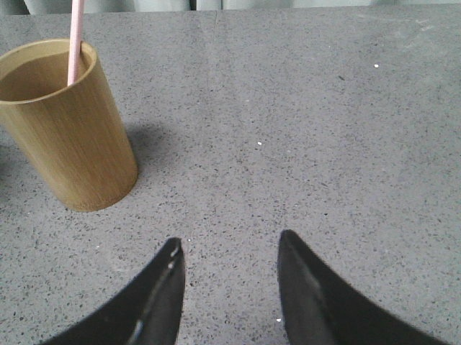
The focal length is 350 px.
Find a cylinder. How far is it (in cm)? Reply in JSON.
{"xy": [68, 136], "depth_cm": 25.5}
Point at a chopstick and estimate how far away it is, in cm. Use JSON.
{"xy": [74, 42], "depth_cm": 27.1}
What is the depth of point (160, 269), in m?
0.089
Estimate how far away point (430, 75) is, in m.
0.441
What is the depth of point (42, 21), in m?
0.574
